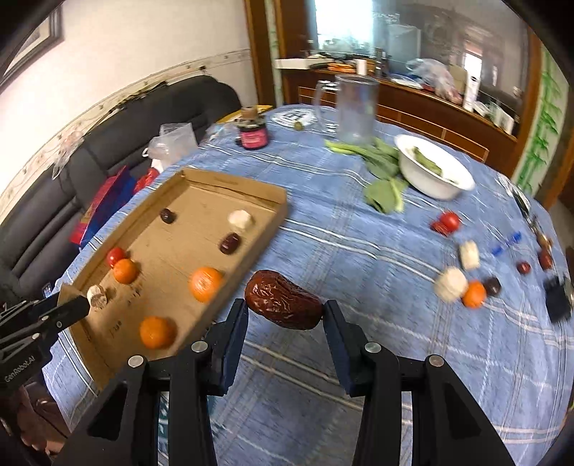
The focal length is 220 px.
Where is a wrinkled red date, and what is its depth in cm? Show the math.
Location: (276, 298)
Endpoints: (249, 281), (317, 324)
Apparent span = √((317 - 249)² + (324 - 281)²) = 80 px
Real span ≈ 4.4 cm
Depth = focal length × real span / apparent span = 220 × 4.4 / 80 = 12.1 cm
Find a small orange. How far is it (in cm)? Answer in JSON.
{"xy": [204, 284], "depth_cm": 19.8}
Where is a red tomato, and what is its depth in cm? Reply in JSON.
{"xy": [116, 254], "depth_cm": 24.0}
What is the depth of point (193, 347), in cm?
7.5
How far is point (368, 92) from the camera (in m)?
0.29
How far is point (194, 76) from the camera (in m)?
0.91
